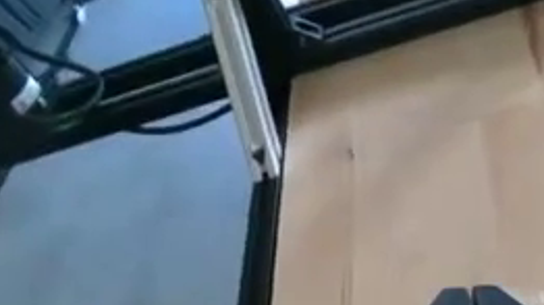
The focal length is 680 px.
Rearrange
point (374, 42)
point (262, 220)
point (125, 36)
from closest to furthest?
1. point (262, 220)
2. point (374, 42)
3. point (125, 36)

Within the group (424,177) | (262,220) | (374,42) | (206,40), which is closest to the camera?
(424,177)

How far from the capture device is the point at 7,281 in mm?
1852

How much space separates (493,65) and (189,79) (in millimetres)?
252

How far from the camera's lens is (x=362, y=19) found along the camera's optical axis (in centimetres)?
53.3

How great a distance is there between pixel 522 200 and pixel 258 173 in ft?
0.61

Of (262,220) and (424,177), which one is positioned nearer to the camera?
(424,177)

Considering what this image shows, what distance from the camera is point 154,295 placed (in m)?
1.57

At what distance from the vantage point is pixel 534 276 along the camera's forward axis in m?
0.32

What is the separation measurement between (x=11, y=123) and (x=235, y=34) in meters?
0.23

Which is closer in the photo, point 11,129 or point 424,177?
point 424,177

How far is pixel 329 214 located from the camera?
0.42m

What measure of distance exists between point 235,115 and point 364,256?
15.0cm

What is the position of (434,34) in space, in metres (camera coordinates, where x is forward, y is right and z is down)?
(0.501, 0.123, -0.090)

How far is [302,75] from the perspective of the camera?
538mm

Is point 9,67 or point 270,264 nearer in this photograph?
point 270,264

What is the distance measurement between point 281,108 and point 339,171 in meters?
0.10

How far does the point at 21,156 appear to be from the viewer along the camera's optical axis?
2.069 ft

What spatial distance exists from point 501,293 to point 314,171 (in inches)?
14.20

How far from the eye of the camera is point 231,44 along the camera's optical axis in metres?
0.48

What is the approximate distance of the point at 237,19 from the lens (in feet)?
1.59

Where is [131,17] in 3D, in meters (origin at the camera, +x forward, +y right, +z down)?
(2.814, -0.521, -0.520)

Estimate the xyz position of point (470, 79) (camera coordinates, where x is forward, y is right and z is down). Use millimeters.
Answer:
(448, 135, -50)
